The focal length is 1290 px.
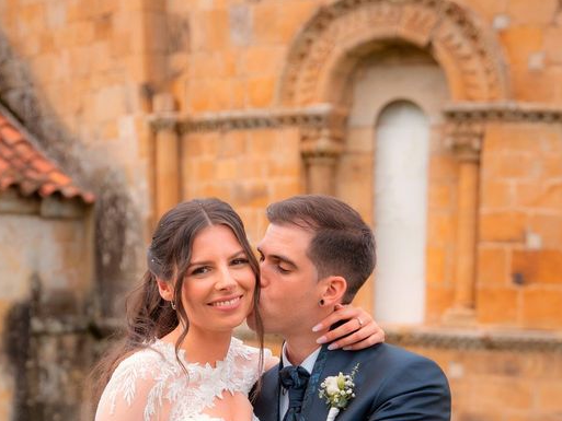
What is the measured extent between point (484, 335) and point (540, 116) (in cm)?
190

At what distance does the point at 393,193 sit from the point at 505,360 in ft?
5.94

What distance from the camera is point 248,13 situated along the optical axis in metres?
11.5

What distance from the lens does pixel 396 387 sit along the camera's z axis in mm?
4474

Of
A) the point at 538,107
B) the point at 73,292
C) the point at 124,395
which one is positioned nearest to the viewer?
the point at 124,395

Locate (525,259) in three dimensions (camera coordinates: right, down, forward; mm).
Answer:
(2052, 414, 10826)

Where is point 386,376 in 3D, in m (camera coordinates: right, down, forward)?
(0.37, 0.59, 4.52)

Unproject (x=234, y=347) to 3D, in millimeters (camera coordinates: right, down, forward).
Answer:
(-183, 545, 5118)

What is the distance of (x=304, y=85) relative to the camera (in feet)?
37.4

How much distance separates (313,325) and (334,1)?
6.79m

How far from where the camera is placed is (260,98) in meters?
11.6

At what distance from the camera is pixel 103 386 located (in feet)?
15.6

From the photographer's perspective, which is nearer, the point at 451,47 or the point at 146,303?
the point at 146,303

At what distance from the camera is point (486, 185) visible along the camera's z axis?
10.9 m

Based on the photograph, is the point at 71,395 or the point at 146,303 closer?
the point at 146,303

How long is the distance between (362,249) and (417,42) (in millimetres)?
6584

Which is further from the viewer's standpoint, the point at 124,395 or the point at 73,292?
the point at 73,292

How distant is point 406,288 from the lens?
11.5 m

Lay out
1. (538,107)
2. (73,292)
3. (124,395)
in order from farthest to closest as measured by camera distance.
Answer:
(73,292) → (538,107) → (124,395)

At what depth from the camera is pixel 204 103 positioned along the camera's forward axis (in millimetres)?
11831

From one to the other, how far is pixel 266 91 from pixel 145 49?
4.22 feet

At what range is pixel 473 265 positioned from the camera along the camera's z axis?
11.0 metres

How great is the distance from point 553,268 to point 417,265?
48.6 inches
